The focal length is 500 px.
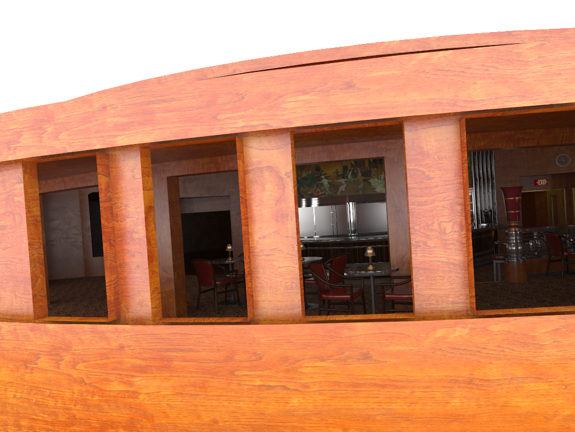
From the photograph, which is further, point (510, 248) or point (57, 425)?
point (510, 248)

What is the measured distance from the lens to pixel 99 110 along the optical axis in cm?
410

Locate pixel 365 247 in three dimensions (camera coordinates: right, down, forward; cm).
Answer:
(202, 63, 1286)

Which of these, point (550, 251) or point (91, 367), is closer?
point (91, 367)

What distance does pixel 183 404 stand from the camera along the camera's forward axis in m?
3.98

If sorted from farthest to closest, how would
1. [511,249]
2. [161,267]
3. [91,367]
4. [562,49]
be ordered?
[511,249] → [161,267] → [91,367] → [562,49]

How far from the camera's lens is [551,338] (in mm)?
3488

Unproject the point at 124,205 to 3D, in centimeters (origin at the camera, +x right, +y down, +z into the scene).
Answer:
(-141, -15, 431)

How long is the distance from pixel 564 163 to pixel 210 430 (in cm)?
1455

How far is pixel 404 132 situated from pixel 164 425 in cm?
300

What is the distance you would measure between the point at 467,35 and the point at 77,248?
11530mm

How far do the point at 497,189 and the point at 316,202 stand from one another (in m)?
5.61

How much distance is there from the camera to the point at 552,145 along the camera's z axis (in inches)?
248

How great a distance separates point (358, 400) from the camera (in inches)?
145

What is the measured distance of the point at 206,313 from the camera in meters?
7.51

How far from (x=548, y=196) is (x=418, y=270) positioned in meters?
15.2

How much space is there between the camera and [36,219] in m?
4.61

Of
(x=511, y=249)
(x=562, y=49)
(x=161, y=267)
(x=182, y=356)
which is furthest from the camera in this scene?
(x=511, y=249)

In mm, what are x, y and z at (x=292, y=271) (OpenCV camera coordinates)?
(38, 384, 3948)

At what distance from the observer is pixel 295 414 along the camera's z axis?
12.3 feet

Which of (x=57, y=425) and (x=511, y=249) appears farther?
(x=511, y=249)

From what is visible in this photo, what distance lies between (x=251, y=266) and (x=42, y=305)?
6.91ft

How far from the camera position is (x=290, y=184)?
3926mm
